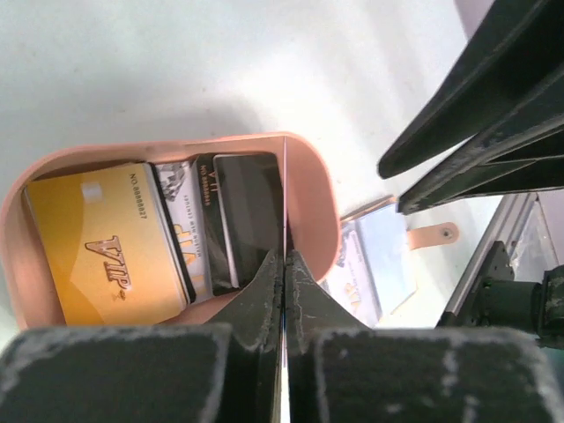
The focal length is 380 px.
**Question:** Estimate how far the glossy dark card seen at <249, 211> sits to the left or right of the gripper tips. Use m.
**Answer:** 0.024 m left

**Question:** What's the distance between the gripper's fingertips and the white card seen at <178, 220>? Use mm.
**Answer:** approx. 100 mm

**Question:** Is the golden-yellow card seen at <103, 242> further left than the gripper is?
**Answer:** yes

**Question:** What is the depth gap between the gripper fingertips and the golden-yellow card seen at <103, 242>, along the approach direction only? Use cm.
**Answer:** approx. 2.8 cm

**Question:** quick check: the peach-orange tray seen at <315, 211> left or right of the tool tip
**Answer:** right

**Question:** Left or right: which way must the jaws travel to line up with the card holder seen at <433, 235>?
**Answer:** right

